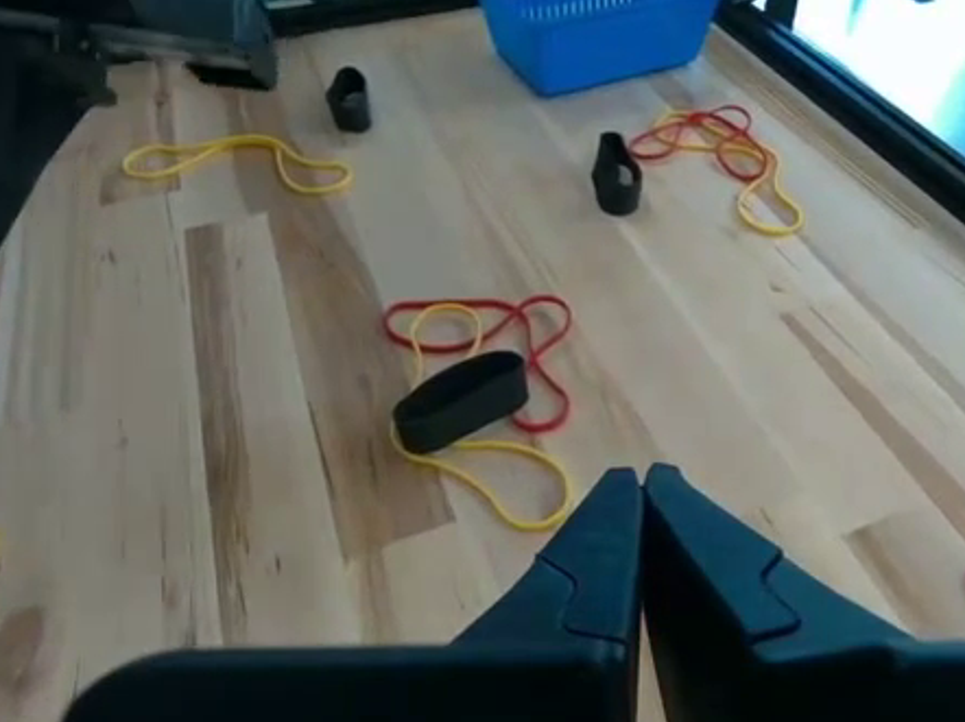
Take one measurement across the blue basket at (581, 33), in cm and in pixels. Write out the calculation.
Physical size ~ 14.5 cm
Edges: (494, 39), (701, 39)
Size in pixels = 701 - 494 = 207 px
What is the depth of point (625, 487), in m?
0.093
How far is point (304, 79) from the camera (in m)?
0.497
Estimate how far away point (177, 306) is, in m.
0.347
